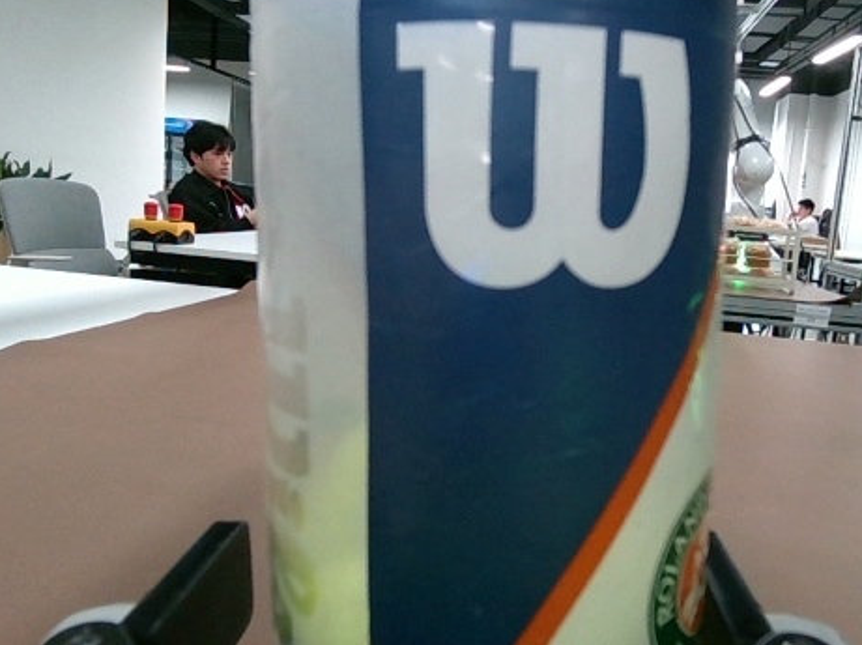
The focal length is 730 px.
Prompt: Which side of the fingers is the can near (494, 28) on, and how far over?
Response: Right by 0.9 cm.

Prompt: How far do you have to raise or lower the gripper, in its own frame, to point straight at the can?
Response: Up by 9.8 cm.

